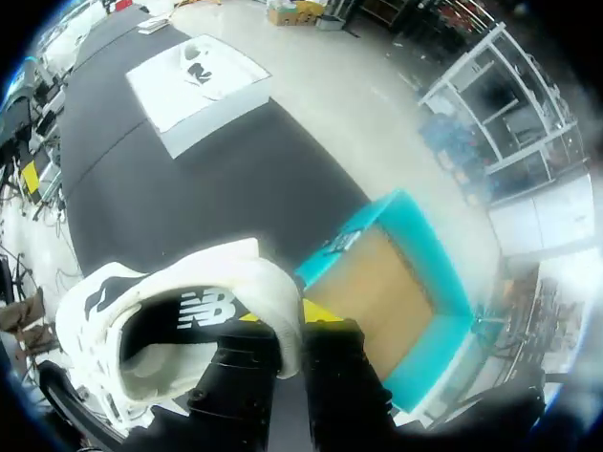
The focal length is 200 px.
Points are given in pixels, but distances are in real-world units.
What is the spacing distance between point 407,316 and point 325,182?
1.340 ft

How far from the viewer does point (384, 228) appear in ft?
1.452

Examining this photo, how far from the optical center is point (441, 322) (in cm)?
41.4

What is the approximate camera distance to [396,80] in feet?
6.267

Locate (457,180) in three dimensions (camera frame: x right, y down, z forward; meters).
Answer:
(1.765, -0.515, 1.737)

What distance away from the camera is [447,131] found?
1447 millimetres

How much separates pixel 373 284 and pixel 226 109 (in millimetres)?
526

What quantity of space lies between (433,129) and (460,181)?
0.660 meters

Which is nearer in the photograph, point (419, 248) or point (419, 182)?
point (419, 248)

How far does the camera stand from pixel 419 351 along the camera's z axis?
0.393 metres

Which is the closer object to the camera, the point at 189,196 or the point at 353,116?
the point at 189,196

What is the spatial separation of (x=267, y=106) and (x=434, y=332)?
0.762m

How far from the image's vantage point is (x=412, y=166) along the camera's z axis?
1605mm

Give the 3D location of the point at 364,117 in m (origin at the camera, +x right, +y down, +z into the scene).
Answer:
(0.583, -0.993, 1.591)

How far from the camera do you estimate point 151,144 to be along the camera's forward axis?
0.379 m

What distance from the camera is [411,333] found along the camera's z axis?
0.433 metres

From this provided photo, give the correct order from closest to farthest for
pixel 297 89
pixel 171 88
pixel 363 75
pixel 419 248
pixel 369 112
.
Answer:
pixel 419 248 → pixel 171 88 → pixel 297 89 → pixel 369 112 → pixel 363 75

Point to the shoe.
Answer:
(184, 302)
